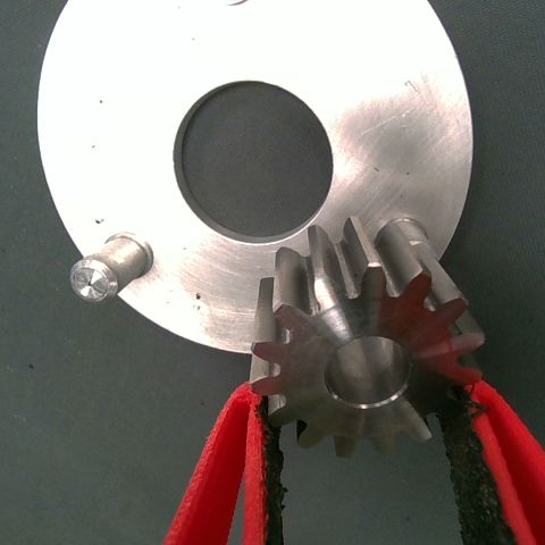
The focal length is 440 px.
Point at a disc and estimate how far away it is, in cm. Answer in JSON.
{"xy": [371, 65], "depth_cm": 12.4}
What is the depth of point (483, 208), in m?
0.147
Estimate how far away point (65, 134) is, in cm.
13.4
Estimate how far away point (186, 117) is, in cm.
13.4
